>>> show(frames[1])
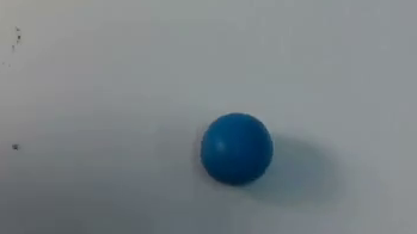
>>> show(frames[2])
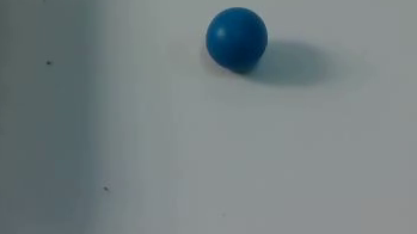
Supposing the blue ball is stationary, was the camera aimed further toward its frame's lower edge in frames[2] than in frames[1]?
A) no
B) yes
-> B)
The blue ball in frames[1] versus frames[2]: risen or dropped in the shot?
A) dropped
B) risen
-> A)
